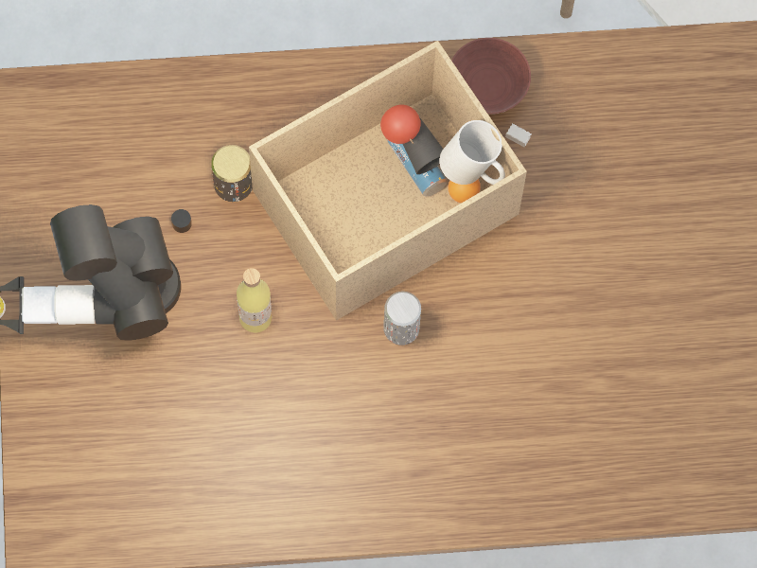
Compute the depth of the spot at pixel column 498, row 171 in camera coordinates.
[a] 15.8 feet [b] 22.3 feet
a
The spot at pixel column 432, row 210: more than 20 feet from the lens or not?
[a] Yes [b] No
b
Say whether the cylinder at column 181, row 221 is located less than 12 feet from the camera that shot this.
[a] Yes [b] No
b
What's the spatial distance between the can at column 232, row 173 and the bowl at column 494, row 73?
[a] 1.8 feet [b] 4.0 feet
a
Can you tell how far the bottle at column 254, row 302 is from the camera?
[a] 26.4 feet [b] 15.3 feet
b
